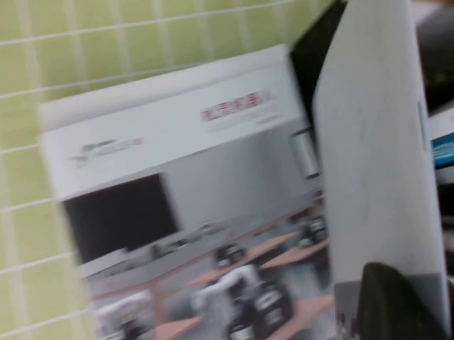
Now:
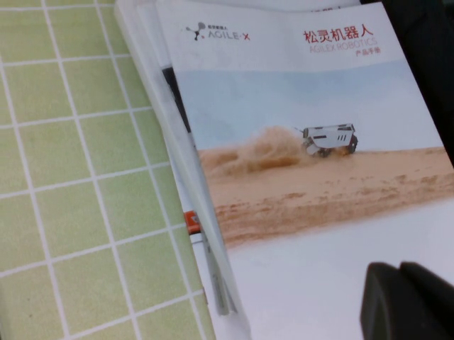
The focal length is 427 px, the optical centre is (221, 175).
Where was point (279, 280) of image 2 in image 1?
out of view
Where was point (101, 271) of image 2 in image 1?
out of view
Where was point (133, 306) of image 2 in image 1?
out of view
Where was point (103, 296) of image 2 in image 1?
out of view
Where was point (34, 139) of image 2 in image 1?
out of view
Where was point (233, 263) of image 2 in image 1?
out of view
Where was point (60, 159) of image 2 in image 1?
out of view
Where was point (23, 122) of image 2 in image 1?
out of view
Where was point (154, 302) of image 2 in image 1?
out of view
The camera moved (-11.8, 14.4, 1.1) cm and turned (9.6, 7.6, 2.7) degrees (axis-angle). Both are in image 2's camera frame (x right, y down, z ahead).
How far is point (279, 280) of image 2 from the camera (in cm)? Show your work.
Match in image 1: out of view, so can't triangulate
Depth ≈ 27.0 cm
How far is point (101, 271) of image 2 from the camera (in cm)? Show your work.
Match in image 1: out of view, so can't triangulate
Depth ≈ 27.4 cm
